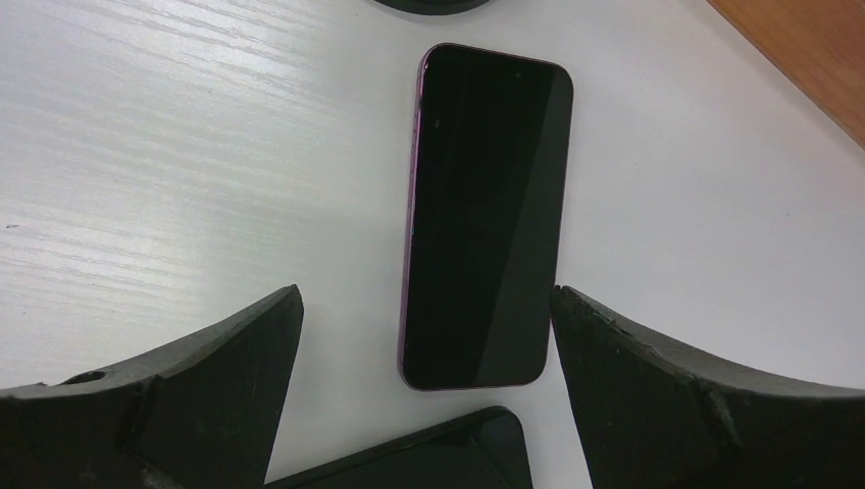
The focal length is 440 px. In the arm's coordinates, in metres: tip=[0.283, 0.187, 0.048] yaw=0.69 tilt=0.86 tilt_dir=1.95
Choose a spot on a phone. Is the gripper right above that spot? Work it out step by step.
Phone: at (485, 214)
Spot straight below the gripper: (394, 277)
Offset right in the image ≈ 0.038 m
Offset up in the image ≈ 0.027 m
Image right, in the arm's axes = (cos(yaw), sin(yaw)) = (cos(0.69), sin(0.69)) = (0.771, 0.637)
Image up, in the arm's axes = (-sin(yaw), cos(yaw)) = (-0.637, 0.771)
Move = offset right × image right + offset up × image up = 0.038 × (0.771, 0.637) + 0.027 × (-0.637, 0.771) = (0.012, 0.045) m
Target = tip + move = (0.283, 0.187) + (0.012, 0.045) = (0.295, 0.232) m
Length of the move = √(0.012² + 0.045²) = 0.047 m
Lined up (within 0.02 m)? 0.047 ≥ 0.02, so no
